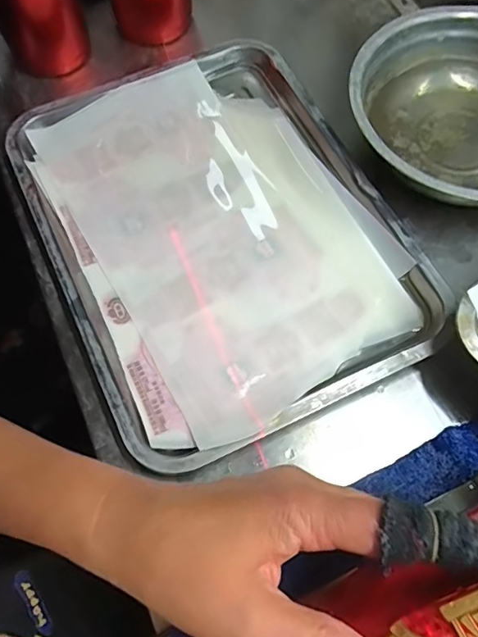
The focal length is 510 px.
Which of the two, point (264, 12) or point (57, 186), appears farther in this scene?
point (264, 12)

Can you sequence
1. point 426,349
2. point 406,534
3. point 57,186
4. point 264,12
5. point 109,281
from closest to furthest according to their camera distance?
1. point 406,534
2. point 426,349
3. point 109,281
4. point 57,186
5. point 264,12

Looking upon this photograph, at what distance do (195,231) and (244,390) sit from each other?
142 mm

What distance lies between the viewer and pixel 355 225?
16.52 inches

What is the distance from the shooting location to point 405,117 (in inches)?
18.40

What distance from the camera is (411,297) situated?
38.4 cm

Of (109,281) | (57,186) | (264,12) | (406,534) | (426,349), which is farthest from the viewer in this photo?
(264,12)

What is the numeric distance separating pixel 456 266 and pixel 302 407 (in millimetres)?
183

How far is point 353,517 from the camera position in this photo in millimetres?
196

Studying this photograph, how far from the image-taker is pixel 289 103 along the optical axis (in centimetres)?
47.4

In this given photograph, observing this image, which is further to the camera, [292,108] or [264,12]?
[264,12]

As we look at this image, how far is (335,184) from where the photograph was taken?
1.443ft

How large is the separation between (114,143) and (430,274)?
0.294 m

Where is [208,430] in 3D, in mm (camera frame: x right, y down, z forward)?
(-20, 75, 332)

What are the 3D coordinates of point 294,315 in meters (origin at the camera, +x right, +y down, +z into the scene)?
(0.042, -0.002, 0.384)

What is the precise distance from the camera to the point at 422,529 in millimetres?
185

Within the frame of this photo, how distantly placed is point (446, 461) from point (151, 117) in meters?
0.378

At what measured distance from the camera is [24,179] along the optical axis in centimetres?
42.5

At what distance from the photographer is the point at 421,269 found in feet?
1.259

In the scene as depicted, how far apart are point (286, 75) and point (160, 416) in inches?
13.00

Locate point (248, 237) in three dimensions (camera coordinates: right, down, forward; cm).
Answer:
(0.8, -6.4, 41.1)

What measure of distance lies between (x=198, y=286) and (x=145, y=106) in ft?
0.628
